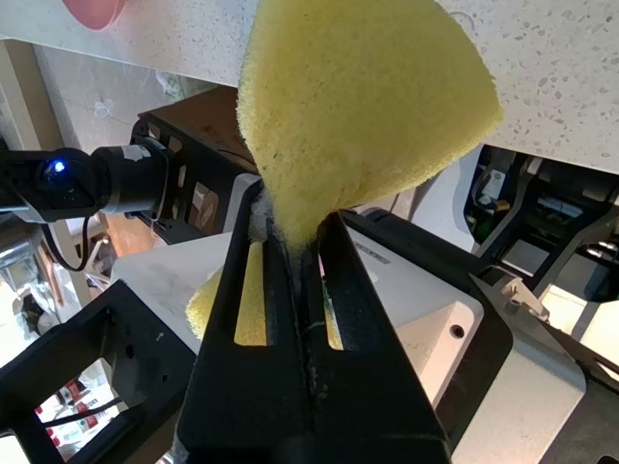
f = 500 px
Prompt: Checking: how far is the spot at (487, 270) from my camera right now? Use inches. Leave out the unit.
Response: 21.3

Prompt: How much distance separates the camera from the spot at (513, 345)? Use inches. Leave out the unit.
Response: 15.8

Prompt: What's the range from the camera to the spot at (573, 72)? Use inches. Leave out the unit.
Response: 11.2

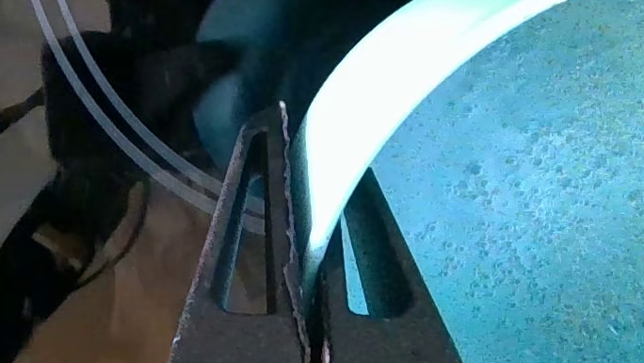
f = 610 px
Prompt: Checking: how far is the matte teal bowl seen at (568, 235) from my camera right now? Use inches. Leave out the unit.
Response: 7.6

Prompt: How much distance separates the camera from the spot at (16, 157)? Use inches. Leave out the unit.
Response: 7.0

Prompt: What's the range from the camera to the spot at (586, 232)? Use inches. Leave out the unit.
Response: 7.6

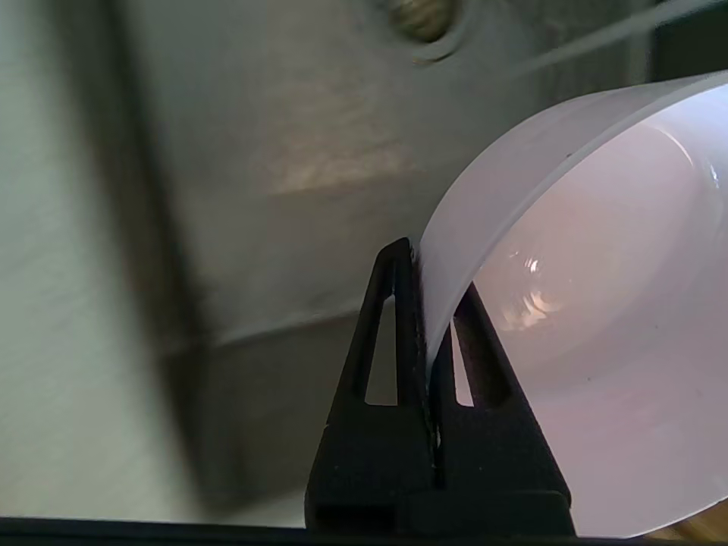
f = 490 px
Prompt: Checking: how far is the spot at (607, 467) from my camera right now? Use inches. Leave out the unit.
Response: 6.8

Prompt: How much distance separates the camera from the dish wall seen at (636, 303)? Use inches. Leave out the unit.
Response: 7.3

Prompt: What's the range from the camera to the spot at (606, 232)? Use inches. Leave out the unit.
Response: 6.8

